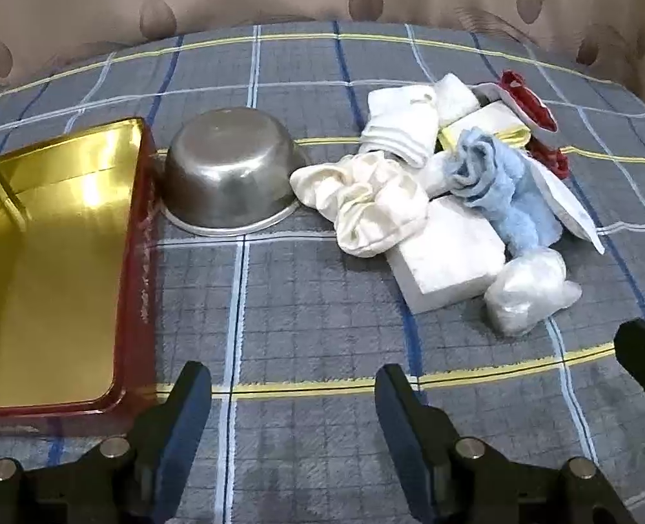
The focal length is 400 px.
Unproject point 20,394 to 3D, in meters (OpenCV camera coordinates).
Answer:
(-0.193, 0.087, 0.191)

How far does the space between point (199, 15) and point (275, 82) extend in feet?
0.579

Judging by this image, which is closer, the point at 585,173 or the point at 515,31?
the point at 585,173

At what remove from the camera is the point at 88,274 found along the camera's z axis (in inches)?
9.72

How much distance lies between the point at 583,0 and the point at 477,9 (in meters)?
0.208

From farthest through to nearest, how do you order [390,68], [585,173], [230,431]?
[390,68], [585,173], [230,431]

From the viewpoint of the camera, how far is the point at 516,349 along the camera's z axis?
0.224 metres

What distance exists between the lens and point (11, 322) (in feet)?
0.719

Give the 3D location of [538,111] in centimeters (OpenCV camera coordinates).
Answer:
(17.3, -11.8, 26.6)

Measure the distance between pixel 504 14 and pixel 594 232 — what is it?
45.1 centimetres

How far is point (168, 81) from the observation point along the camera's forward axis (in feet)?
1.330

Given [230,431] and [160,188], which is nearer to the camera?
[230,431]

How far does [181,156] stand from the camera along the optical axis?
0.870ft

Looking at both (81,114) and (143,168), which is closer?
(143,168)

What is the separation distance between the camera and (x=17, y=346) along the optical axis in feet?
0.688

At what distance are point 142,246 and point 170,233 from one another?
47 millimetres

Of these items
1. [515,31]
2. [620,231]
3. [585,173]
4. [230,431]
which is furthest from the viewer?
[515,31]

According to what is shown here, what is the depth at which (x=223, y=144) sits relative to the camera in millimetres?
272

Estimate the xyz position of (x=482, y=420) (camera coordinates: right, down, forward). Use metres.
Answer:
(0.091, 0.088, 0.197)

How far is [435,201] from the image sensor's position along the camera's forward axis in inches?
10.32

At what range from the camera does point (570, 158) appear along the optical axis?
352 millimetres

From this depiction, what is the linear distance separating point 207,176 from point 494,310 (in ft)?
0.670

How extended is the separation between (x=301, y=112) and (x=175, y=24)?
0.851 feet
